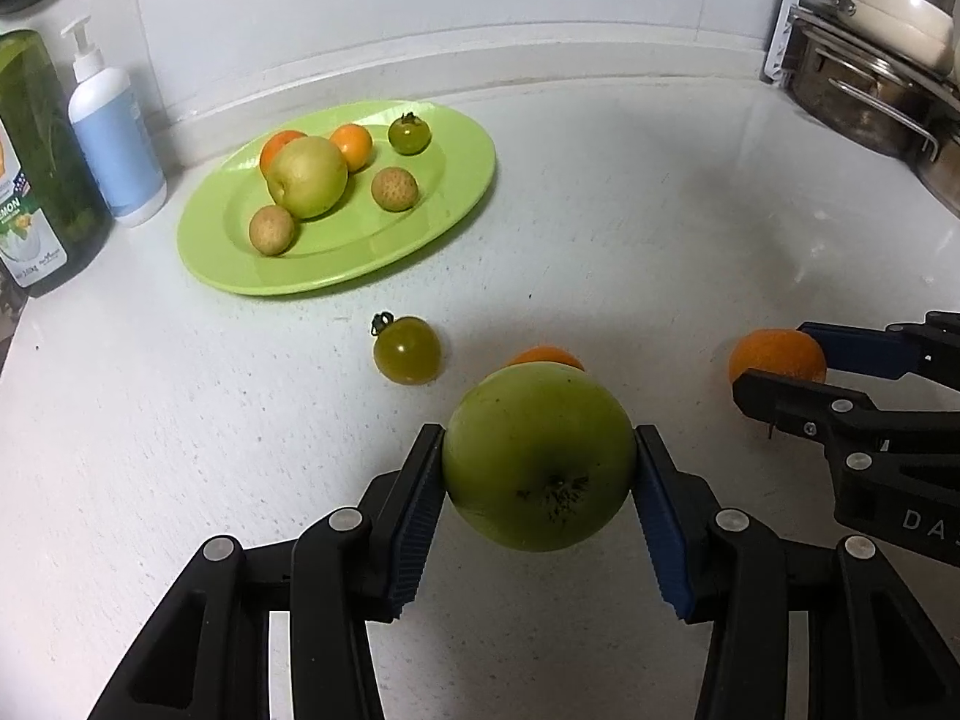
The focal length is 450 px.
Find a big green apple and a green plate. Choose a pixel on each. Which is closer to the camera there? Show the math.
Big green apple: at (541, 445), depth ≈ 9.2 cm
Green plate: at (353, 238), depth ≈ 23.7 cm
Comparison: 9.2 < 23.7
Answer: big green apple
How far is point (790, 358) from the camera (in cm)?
15.4
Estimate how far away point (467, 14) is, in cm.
34.7
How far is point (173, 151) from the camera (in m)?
0.29
